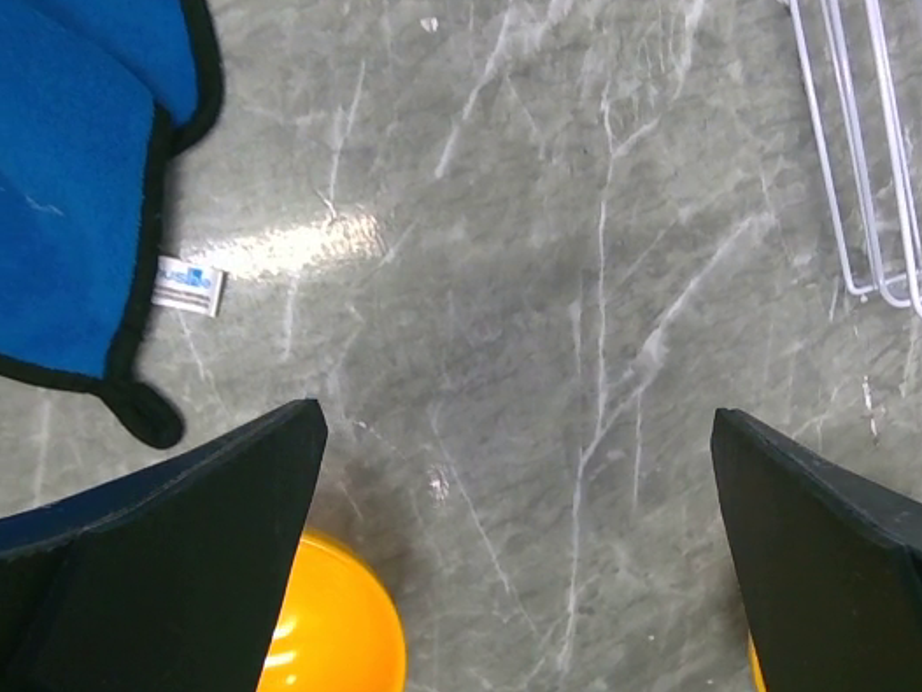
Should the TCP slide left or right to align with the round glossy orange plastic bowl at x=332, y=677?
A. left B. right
A
